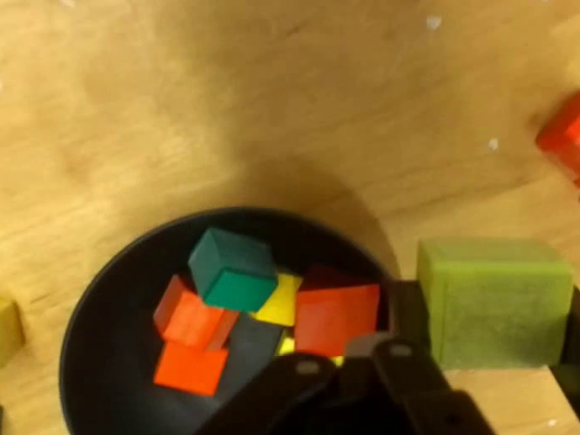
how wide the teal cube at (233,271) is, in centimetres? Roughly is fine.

I'd estimate 5 centimetres.

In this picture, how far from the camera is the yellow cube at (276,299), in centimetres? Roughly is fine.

Somewhere near 31 centimetres.

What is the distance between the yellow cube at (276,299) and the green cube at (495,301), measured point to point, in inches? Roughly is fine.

Roughly 7 inches.

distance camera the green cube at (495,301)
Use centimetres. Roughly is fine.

I'd estimate 15 centimetres.

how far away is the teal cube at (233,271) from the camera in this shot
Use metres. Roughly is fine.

Around 0.28 metres.

